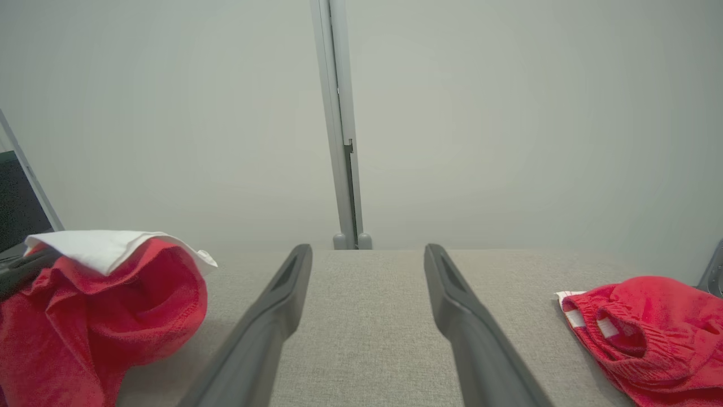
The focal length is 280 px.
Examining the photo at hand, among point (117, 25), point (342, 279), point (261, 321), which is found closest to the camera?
point (261, 321)

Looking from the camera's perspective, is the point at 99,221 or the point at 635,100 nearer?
the point at 635,100

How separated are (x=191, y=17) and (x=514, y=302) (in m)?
0.866

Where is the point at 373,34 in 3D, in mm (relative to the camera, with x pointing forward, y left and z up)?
(601, -29, 416)

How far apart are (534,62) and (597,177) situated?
320 mm

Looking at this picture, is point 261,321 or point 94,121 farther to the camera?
point 94,121

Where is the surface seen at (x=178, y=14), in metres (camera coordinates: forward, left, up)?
(0.632, 0.423, 0.492)

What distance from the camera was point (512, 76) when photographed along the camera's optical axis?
59.8 centimetres

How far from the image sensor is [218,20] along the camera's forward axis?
0.627 m

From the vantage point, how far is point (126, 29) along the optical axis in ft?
2.155

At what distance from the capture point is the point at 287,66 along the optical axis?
2.141 ft

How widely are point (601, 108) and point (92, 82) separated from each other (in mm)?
1272

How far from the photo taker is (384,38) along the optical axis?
1.973 feet

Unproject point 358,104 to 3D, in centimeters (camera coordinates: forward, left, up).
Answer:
(66.9, 0.4, 29.0)

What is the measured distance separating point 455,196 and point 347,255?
0.401m

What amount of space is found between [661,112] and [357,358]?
0.829 meters

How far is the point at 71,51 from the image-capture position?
0.692m

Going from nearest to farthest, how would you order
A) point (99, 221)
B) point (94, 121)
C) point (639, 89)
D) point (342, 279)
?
point (342, 279) < point (639, 89) < point (94, 121) < point (99, 221)

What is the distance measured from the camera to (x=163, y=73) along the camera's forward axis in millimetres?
694

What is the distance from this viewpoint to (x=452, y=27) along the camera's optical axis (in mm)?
575

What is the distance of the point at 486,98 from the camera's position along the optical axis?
0.624 meters

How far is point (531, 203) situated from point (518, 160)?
12.3 centimetres

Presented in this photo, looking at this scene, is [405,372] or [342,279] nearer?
[405,372]
